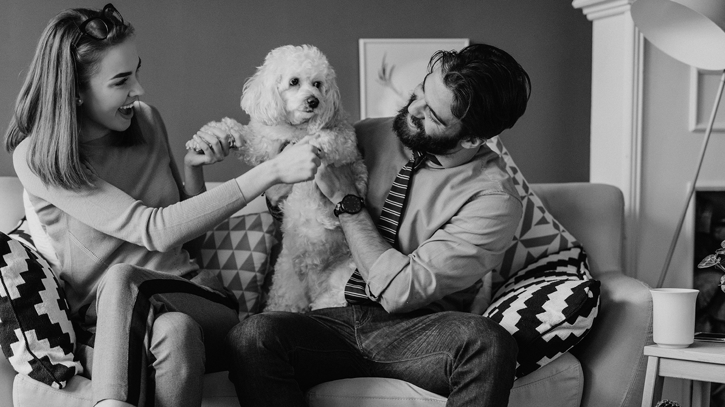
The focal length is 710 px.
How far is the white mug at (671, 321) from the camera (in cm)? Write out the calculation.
Opposite edges: (674, 288), (674, 348)
True size ≈ 13.3 cm
Size in the image = 348 - 288 = 60 px
Distance = focal length * true size / size in the image = 710 * 13.3 / 60 = 157.4 cm
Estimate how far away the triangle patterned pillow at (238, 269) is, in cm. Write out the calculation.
Opposite edges: (242, 215), (241, 319)
True size ≈ 28.9 cm
Size in the image = sqrt((242 - 241)^2 + (319 - 215)^2) = 104 px
Distance = focal length * true size / size in the image = 710 * 28.9 / 104 = 197.3 cm
